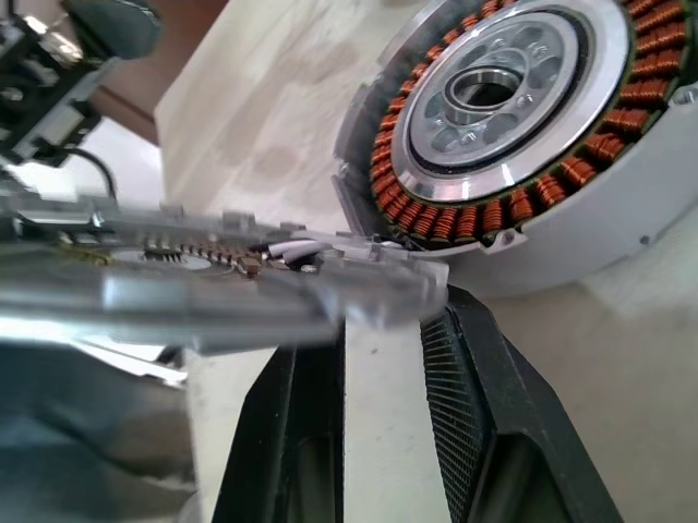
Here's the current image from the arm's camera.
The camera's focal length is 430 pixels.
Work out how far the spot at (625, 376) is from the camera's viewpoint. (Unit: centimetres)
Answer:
9.0 cm.
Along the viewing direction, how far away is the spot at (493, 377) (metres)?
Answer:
0.064 m.
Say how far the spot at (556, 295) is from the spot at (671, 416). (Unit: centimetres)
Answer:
3.4 cm.
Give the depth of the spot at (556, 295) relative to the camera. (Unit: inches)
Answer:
4.2 in.
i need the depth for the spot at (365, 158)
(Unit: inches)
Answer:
5.7 in.
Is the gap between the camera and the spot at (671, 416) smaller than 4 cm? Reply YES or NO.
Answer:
NO.
